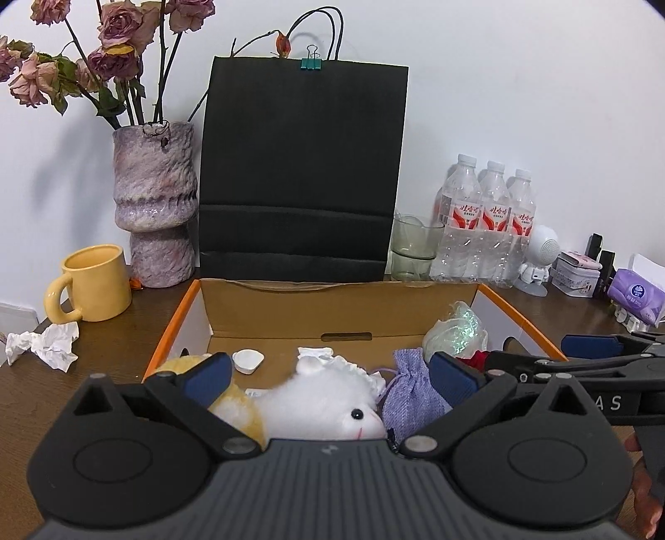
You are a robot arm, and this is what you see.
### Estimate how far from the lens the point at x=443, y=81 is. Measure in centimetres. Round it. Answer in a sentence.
From where the picture was taken, the point at x=443, y=81 is about 42 cm away.

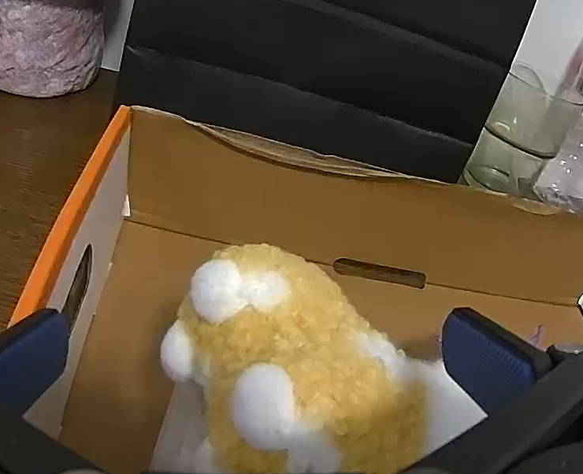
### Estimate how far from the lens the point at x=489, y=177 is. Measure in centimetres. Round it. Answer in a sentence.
From where the picture was taken, the point at x=489, y=177 is about 48 cm away.

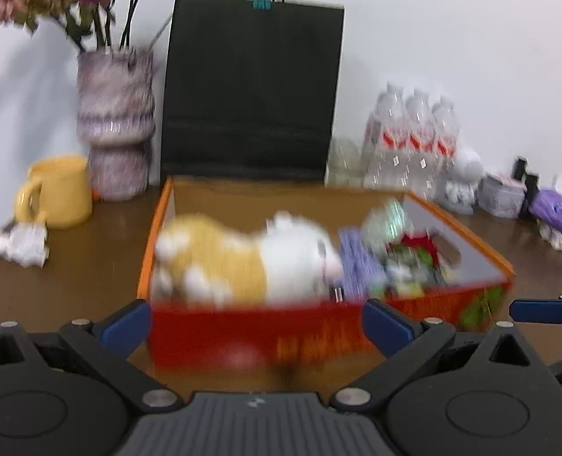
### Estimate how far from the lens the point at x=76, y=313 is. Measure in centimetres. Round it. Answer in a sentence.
From where the picture was taken, the point at x=76, y=313 is about 25 cm away.

